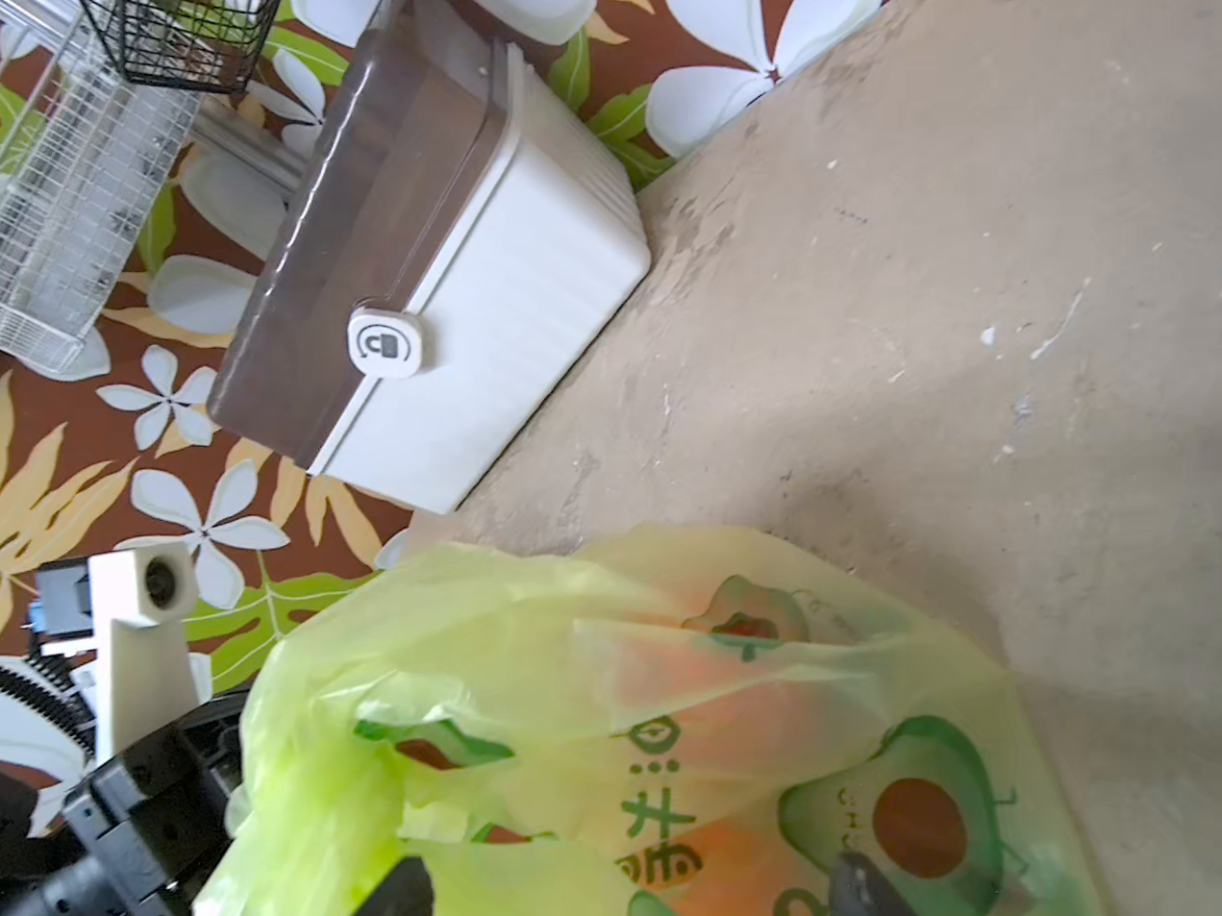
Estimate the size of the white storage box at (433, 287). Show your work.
True size: about 33.1 cm
Edges: (334, 476), (541, 83)
Apparent size = sqrt((541 - 334)^2 + (476 - 83)^2) = 444 px
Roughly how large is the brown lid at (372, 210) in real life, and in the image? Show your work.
True size: about 32.5 cm
Edges: (264, 444), (461, 21)
Apparent size = sqrt((461 - 264)^2 + (444 - 21)^2) = 467 px
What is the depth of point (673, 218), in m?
0.487
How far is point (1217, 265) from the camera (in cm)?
19.7
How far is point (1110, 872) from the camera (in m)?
0.167
